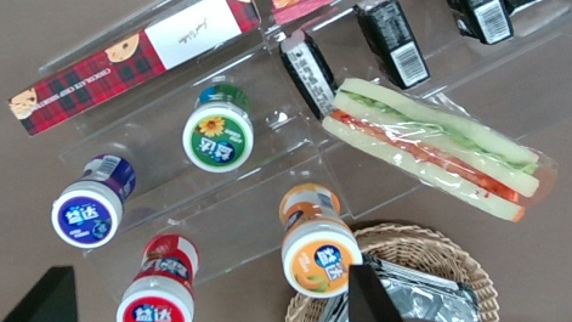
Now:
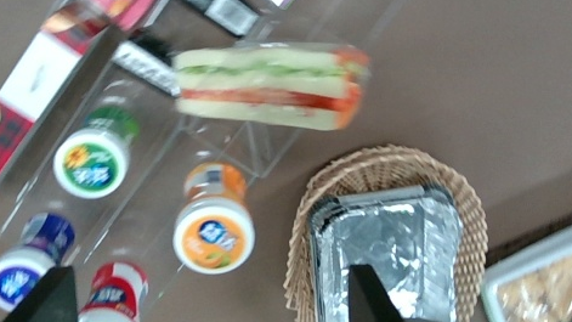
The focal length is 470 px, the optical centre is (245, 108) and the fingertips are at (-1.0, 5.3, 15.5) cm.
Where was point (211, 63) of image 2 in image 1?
[385, 102]
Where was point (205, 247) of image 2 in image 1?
[313, 267]
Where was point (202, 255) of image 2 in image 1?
[305, 274]
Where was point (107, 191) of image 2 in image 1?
[219, 169]
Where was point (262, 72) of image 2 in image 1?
[444, 135]
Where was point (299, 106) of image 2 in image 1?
[472, 182]
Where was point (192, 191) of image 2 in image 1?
[306, 207]
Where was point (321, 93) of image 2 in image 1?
[504, 182]
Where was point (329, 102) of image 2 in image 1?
[509, 193]
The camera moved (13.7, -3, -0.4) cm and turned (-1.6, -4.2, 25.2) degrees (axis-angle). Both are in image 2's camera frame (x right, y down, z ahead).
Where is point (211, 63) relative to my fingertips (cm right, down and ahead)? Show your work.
In image 1: (385, 102)
Lens distortion: small
Corrected for the turn = (385, 102) rotated by (1.6, 4.2, -25.2) degrees = (403, 21)
Shift in x = 403 - 211 = 192 px
Pixels from centre = 403 - 245 = 158 px
Depth = (focal length * move right - pixels from centre * move ahead) / shift = (470 * 13.7 - 158 * (-0.4)) / 192 = (6439 - (-63.2)) / 192 = 6502.2 / 192 = 33.9 cm
Right of the camera = (x - centre x) * depth / focal length = (211 - 245) * 33.9 / 470 = -2.5 cm
Down from the camera = (y - centre y) * depth / focal length = (63 - 108) * 33.9 / 470 = -3.2 cm
Offset = (right, down, depth) - fingertips = (-2.5, -3.2, 33.9) - (-1.0, 5.3, 15.5) = (-1.5, -8.5, 18.4) cm
Between the fingers? no
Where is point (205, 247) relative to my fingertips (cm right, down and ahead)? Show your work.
In image 1: (313, 267)
Lens distortion: small
Corrected for the turn = (313, 267) rotated by (1.6, 4.2, -25.2) degrees = (406, 204)
Shift in x = 406 - 205 = 201 px
Pixels from centre = 406 - 245 = 161 px
Depth = (focal length * move right - pixels from centre * move ahead) / shift = (470 * 13.7 - 161 * (-0.4)) / 201 = (6439 - (-64.4)) / 201 = 6503.4 / 201 = 32.4 cm
Right of the camera = (x - centre x) * depth / focal length = (205 - 245) * 32.4 / 470 = -2.8 cm
Down from the camera = (y - centre y) * depth / focal length = (247 - 108) * 32.4 / 470 = 9.6 cm
Offset = (right, down, depth) - fingertips = (-2.8, 9.6, 32.4) - (-1.0, 5.3, 15.5) = (-1.8, 4.3, 16.9) cm
Between the fingers? no
